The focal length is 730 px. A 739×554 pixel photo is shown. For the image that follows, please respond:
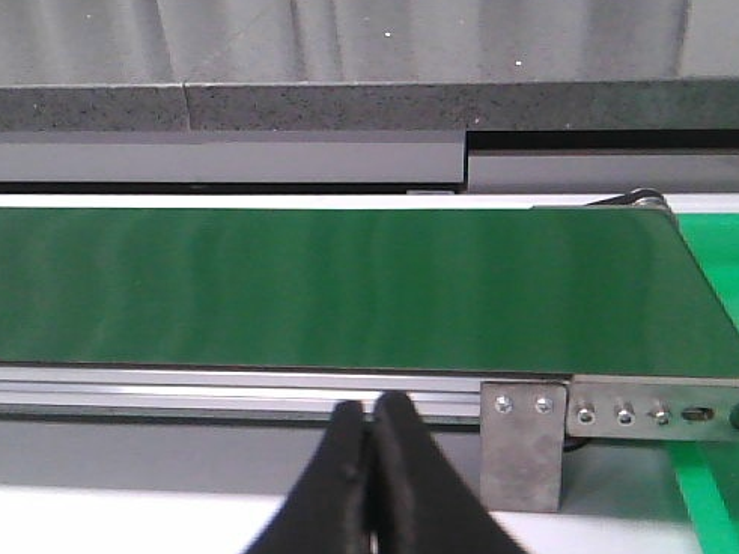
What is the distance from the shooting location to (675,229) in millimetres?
387

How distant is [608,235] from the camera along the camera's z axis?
384 mm

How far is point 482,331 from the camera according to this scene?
317mm

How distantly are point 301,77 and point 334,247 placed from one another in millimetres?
233

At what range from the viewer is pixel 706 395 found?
279mm

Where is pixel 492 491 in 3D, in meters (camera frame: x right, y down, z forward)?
(0.053, 0.091, 0.318)

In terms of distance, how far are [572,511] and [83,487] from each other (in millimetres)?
223

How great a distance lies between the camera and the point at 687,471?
0.29 metres

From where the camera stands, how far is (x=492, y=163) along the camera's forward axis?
0.58 meters

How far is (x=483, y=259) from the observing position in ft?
1.21

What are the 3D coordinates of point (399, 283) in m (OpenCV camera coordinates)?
(0.015, 0.003, 0.355)

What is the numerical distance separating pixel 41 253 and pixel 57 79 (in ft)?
0.83

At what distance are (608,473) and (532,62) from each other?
14.00 inches

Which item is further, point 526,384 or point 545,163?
point 545,163

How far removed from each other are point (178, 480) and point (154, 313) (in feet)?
0.26

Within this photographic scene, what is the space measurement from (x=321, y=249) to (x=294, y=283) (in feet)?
0.12

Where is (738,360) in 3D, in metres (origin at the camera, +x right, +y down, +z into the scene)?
(0.144, 0.033, 0.290)

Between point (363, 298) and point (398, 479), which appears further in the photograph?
point (363, 298)

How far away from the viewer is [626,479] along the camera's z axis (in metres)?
0.33

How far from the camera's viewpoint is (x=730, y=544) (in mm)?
260

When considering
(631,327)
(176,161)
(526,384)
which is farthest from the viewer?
(176,161)

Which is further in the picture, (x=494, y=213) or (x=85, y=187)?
(x=85, y=187)

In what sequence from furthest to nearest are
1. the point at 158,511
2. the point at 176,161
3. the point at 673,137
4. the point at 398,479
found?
1. the point at 176,161
2. the point at 673,137
3. the point at 158,511
4. the point at 398,479
